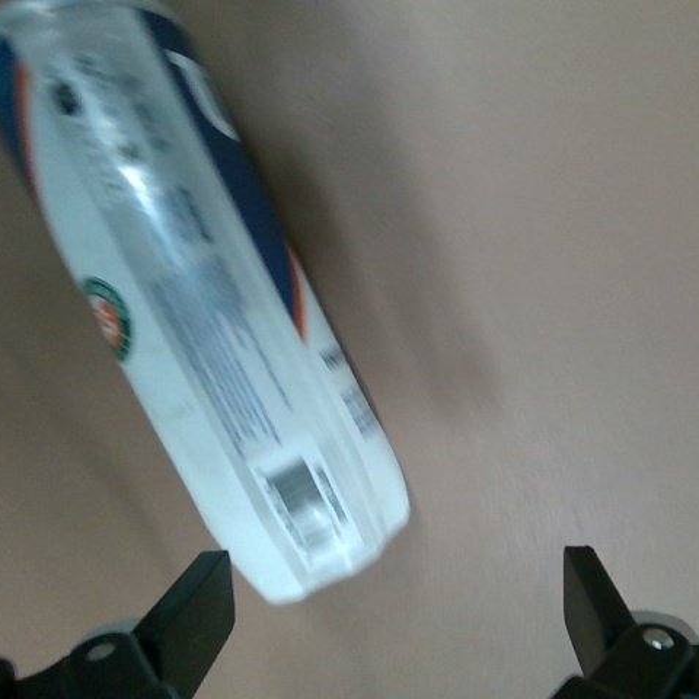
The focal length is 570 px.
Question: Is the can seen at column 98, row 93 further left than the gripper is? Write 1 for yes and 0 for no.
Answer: 1

